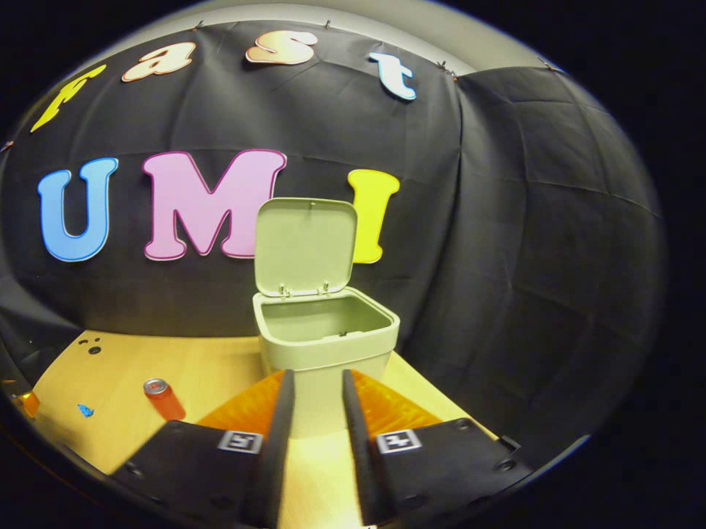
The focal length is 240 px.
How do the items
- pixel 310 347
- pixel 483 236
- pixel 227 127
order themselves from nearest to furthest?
pixel 310 347 < pixel 227 127 < pixel 483 236

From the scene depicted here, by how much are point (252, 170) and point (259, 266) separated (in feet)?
0.918

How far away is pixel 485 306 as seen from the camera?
732 millimetres

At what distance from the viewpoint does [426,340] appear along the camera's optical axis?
894 millimetres

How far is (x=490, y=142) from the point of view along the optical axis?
0.637 metres

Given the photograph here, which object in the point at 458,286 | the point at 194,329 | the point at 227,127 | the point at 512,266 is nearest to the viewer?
the point at 227,127

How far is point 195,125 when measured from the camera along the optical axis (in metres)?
0.367

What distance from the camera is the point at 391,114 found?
57.7 cm

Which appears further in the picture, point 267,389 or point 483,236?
point 483,236

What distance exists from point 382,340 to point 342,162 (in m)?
0.496

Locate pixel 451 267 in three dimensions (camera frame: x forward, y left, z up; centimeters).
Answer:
(81.6, -36.5, -0.8)

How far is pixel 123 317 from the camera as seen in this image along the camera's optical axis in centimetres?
46.6

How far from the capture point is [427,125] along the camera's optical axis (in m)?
0.641

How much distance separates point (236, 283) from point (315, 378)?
0.419 metres

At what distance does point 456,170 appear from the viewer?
0.754 metres

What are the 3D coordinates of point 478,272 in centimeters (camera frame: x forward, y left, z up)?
(74.9, -44.5, -2.6)

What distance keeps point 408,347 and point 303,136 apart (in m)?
0.964

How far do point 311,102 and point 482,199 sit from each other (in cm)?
63.6

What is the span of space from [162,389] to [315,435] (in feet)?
1.023

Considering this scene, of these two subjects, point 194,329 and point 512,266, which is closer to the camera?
point 194,329

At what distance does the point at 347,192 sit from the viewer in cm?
60.4

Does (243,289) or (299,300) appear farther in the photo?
(243,289)

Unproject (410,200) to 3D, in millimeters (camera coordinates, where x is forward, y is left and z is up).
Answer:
(704, -186, 227)
